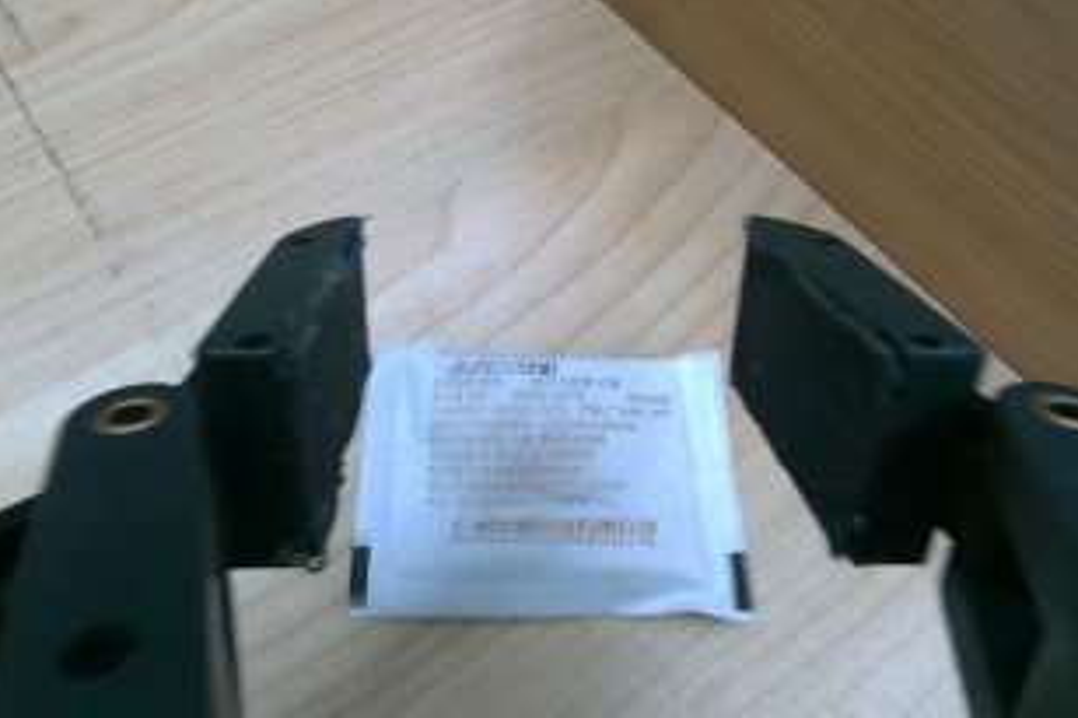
The depth of the white printed sachet at (544, 485) is thirteen centimetres.
Width-wise, the white printed sachet at (544, 485) comes in at four centimetres.
At full length, the white printed sachet at (544, 485) measures close to seven centimetres.
